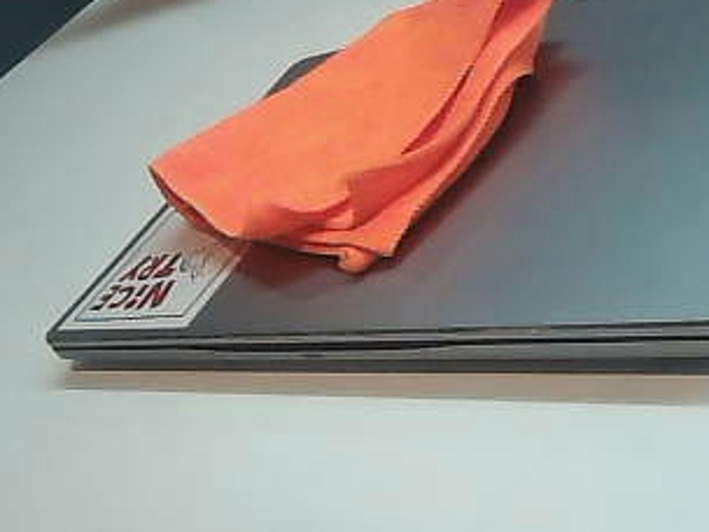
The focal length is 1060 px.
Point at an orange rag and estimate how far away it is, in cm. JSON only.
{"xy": [332, 164], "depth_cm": 42.2}
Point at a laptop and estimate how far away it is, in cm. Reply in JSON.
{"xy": [626, 229], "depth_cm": 32.8}
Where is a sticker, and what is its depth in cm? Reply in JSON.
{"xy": [176, 264], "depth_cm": 46.5}
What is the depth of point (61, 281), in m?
0.574
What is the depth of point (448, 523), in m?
0.296
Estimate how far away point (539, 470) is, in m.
0.295
